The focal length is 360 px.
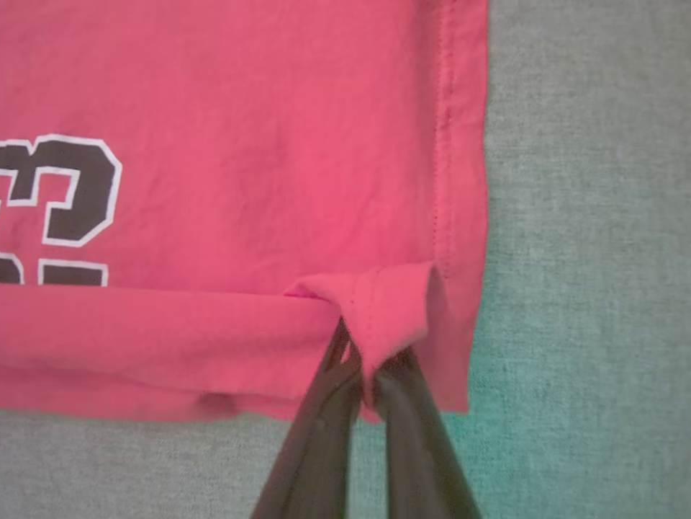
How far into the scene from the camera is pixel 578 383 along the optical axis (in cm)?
11.5

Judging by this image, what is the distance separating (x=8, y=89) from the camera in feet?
0.515

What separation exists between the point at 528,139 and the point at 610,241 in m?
0.045

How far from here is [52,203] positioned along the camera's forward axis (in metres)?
0.143

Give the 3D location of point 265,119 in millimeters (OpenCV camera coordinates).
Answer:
(-29, -51, 137)

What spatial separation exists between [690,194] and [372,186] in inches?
4.37

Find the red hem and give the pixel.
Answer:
(384,303)

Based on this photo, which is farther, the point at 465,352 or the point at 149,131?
the point at 149,131

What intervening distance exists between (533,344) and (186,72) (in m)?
0.165

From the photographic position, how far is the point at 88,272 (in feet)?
0.453

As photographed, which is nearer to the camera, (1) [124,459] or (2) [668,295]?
(2) [668,295]

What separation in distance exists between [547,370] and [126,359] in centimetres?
14.1

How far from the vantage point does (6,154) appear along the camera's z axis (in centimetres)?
15.0

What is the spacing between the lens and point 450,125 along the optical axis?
0.126 m

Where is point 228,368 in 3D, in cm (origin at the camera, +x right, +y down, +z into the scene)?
(-3.8, 3.5, 11.4)

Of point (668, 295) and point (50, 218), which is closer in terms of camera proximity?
point (668, 295)

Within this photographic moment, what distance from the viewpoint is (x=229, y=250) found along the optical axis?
0.131 m

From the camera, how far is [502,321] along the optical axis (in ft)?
0.395
